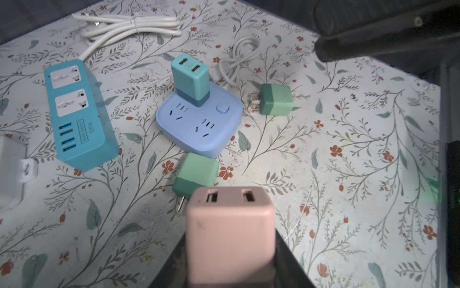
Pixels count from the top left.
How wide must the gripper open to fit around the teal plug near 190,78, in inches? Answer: 1.8
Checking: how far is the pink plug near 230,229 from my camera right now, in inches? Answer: 2.7
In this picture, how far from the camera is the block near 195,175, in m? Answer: 0.179
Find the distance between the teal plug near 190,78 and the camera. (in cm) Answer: 18.0
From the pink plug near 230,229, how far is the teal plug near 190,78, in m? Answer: 0.157
